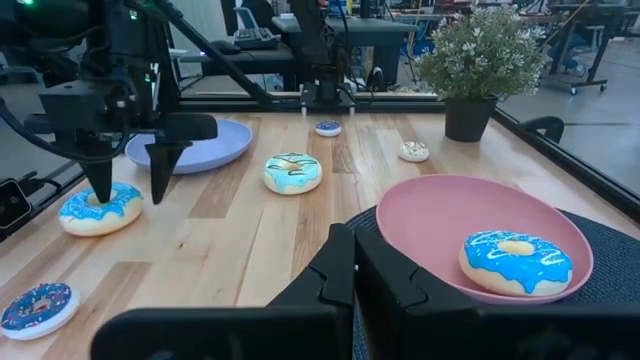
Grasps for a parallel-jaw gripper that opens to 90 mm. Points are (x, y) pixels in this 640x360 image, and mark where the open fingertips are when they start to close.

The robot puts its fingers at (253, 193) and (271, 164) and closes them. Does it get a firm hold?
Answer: No

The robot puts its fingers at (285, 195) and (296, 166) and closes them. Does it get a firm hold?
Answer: Yes

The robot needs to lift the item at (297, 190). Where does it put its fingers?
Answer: [[259, 180], [325, 178]]

